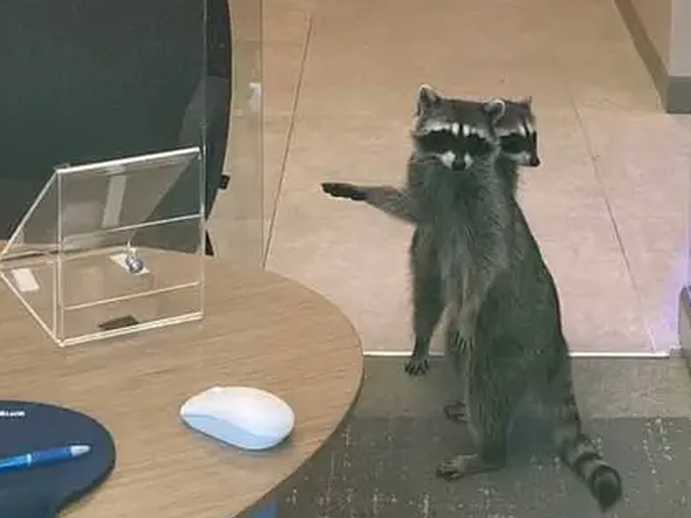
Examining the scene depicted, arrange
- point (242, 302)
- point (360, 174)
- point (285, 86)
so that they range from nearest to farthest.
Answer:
point (242, 302)
point (360, 174)
point (285, 86)

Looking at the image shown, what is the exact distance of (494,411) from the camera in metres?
2.66

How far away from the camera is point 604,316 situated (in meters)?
3.33

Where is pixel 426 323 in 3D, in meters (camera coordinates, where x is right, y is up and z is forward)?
(0.15, -0.12, 2.96)

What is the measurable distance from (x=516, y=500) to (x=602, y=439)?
0.28m

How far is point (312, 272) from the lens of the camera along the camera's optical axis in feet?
11.6

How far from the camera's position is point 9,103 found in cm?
287

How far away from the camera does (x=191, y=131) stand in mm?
2731

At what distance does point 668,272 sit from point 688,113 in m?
1.08

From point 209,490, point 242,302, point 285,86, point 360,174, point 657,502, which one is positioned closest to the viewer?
point 209,490

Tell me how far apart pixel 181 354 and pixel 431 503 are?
4.03ft

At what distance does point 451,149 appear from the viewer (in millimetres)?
2671

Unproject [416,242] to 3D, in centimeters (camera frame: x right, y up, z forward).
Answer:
(13, 3, 286)

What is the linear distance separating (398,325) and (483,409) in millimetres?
658

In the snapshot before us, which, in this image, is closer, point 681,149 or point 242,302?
point 242,302

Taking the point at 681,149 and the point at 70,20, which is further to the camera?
the point at 681,149

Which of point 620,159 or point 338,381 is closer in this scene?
point 338,381

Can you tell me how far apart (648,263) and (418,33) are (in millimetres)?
1973

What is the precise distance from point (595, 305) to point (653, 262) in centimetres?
27

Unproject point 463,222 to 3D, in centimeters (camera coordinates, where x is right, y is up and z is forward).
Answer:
(20, 6, 267)

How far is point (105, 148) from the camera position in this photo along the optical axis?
282 centimetres

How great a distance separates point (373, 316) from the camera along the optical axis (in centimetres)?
333

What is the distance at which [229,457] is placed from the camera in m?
1.26
